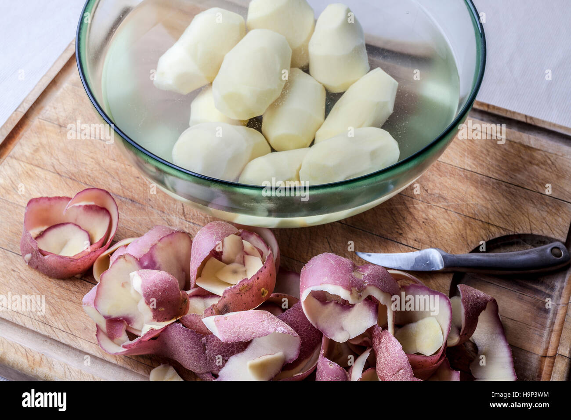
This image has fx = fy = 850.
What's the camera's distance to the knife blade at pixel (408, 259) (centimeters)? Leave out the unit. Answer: 65.6
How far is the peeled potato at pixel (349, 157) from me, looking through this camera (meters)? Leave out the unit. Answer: 0.580
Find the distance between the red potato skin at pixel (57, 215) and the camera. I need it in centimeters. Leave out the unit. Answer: 66.8
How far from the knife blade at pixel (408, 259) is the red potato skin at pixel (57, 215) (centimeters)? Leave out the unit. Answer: 27.7
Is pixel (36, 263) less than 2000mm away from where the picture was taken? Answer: Yes
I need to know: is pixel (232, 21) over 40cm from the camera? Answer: Yes
